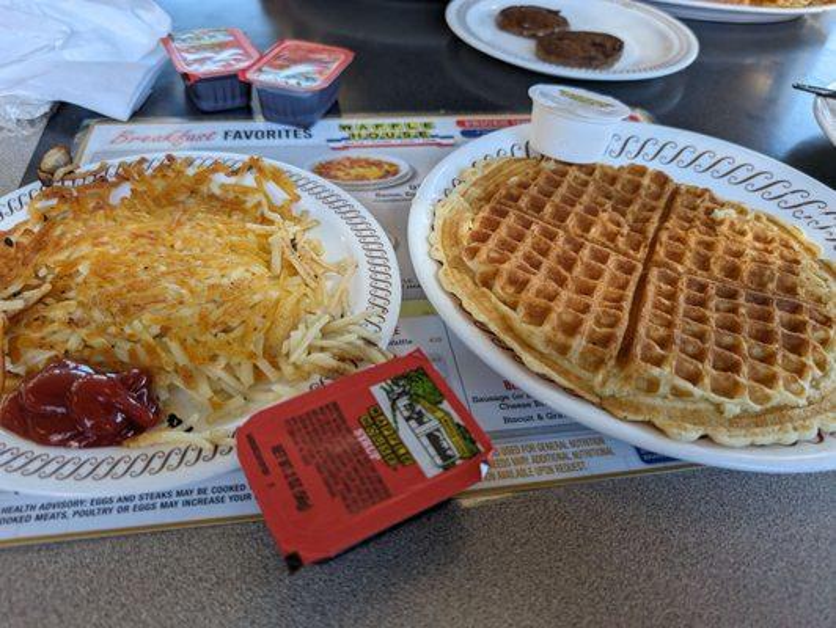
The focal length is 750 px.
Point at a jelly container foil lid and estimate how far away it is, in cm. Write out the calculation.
Location: (299, 66)
Edges: (239, 74), (352, 58)
Span in pixels = √((352 - 239)² + (74 - 58)²) = 114 px
Physical span ≈ 6.7 cm
Depth = focal length · physical span / span in pixels = 750 · 6.7 / 114 = 44.1 cm
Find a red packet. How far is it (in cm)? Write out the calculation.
Location: (359, 457)
Edges: (258, 498), (469, 413)
Span in pixels = √((469 - 258)² + (498 - 413)²) = 227 px
Physical span ≈ 7.5 cm
Depth = focal length · physical span / span in pixels = 750 · 7.5 / 227 = 24.8 cm
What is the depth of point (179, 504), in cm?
27.5
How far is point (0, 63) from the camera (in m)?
0.44
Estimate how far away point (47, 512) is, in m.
0.27
